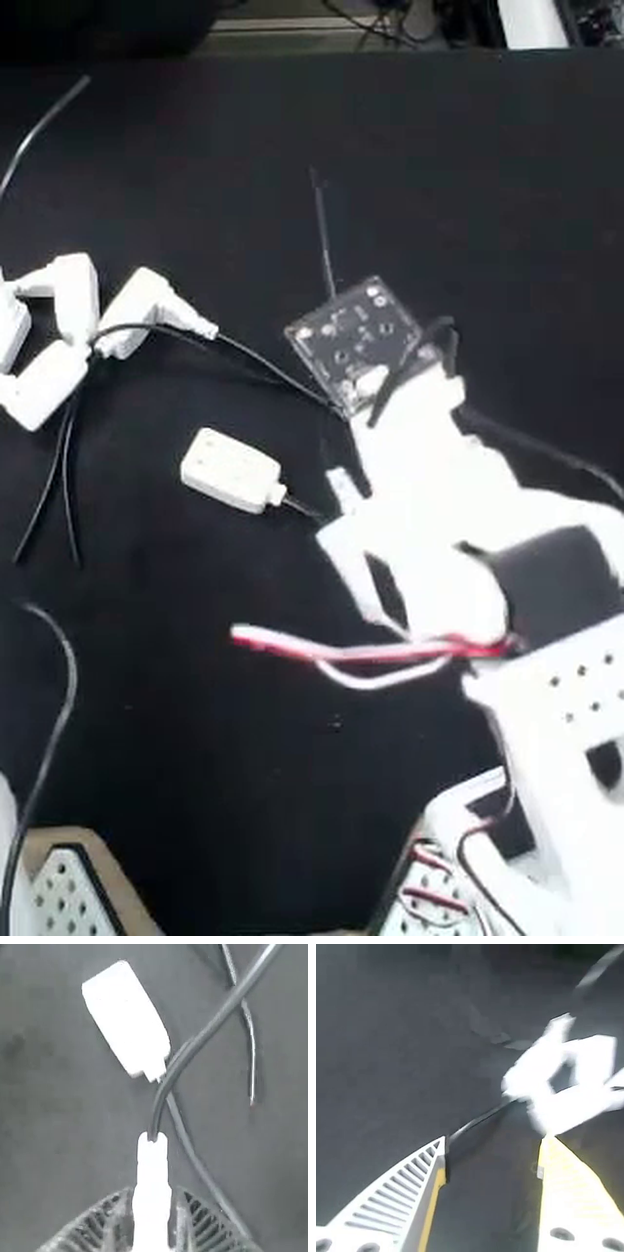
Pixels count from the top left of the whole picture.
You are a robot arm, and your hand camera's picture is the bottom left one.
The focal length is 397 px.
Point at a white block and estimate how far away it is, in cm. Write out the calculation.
Location: (124, 1019)
Endpoints: (107, 1040), (157, 1010)
Size in pixels = sqrt((157 - 107)^2 + (1040 - 1010)^2) = 58 px
True size: about 3.2 cm
Depth = focal length * true size / size in pixels = 397 * 3.2 / 58 = 21.9 cm
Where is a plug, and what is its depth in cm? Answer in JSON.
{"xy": [151, 1163], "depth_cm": 13.4}
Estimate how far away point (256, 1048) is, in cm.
24.1
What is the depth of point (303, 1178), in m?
0.241
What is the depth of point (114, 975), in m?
0.213
